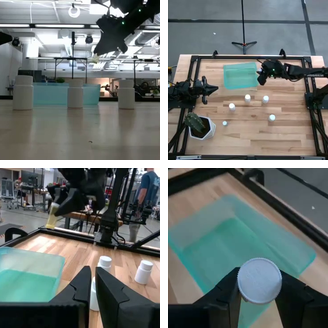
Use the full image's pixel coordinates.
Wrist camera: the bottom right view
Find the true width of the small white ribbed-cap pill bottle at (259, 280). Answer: 2.7 cm
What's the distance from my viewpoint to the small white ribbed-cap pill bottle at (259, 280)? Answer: 8.6 cm
